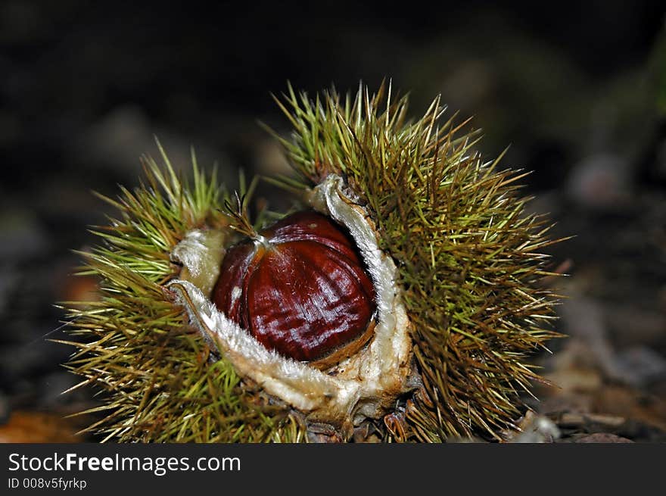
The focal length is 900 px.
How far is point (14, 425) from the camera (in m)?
0.169
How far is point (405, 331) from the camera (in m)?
0.147
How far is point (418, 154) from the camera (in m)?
0.149
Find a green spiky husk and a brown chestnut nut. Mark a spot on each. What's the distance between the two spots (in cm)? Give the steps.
Green spiky husk: at (415, 226), depth: about 14.6 cm
Brown chestnut nut: at (300, 290), depth: about 14.8 cm
Difference in the image plane: about 2.1 cm
Depth difference = 14.8 - 14.6 = 0.2 cm
Distance = sqrt(difference in the image plane^2 + depth difference^2) = sqrt(2.1^2 + 0.2^2) = 2.1 cm
